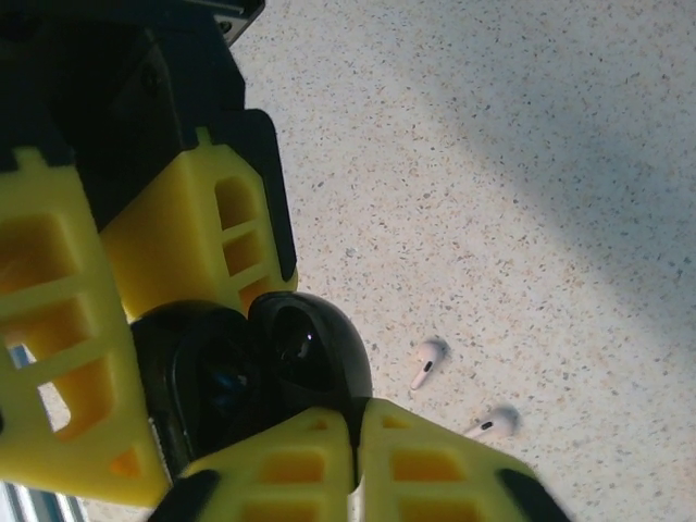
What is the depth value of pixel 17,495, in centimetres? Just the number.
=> 33.0
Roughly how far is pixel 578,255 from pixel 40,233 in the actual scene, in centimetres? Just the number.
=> 29.6
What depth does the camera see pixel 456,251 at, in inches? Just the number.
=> 11.9
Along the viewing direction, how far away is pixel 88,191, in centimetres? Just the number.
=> 10.5
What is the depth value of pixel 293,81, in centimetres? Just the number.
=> 37.7
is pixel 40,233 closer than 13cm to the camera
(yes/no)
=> Yes
